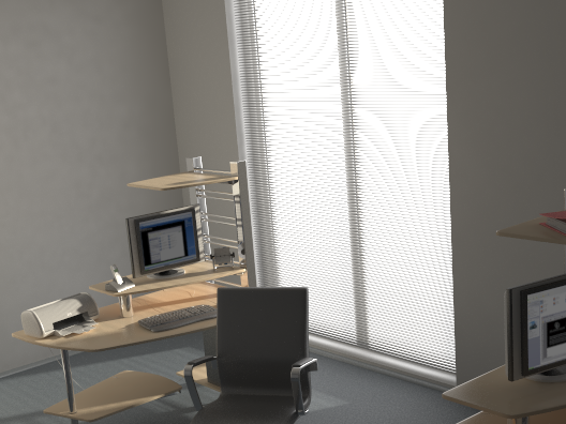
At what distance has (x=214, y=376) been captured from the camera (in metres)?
6.06

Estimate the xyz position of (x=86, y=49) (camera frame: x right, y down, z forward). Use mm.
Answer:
(-1486, -1223, 7188)

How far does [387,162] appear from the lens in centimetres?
635

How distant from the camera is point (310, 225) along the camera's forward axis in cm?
685

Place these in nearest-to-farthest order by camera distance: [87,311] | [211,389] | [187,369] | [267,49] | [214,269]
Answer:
[187,369] < [87,311] < [214,269] < [211,389] < [267,49]

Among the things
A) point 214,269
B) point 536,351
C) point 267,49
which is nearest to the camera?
point 536,351

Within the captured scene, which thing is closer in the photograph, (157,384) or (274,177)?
(157,384)

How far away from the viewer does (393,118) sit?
624 cm

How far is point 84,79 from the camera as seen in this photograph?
7198mm

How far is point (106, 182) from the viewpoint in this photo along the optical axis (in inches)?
291

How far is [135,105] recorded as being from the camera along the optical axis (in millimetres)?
7516

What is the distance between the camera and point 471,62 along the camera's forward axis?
5.48 m

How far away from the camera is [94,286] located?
584cm

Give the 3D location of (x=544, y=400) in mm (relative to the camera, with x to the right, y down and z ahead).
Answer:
(988, 719, 3632)

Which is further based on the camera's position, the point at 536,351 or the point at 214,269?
the point at 214,269

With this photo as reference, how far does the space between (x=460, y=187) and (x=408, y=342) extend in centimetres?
120

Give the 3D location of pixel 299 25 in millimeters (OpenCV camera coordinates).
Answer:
(111, -1297, 6734)

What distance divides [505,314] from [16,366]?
4448mm

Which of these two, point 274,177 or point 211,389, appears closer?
point 211,389

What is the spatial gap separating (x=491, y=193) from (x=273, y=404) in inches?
71.3

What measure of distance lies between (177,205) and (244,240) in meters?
2.04

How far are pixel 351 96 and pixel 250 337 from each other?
2.23 meters

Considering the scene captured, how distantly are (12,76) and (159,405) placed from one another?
2.60 metres
